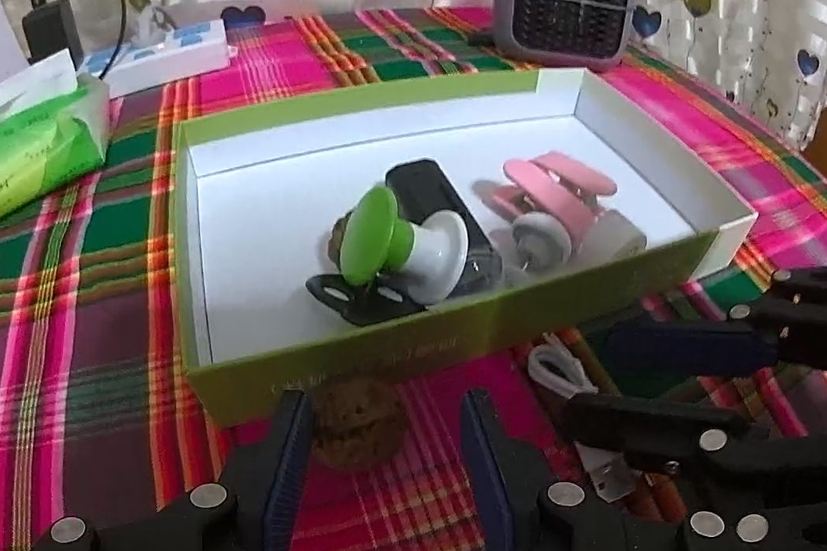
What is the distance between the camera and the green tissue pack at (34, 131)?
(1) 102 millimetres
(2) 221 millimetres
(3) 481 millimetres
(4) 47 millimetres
2
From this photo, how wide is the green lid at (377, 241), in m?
0.023 metres.
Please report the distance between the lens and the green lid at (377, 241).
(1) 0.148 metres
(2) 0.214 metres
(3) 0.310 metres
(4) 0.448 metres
1
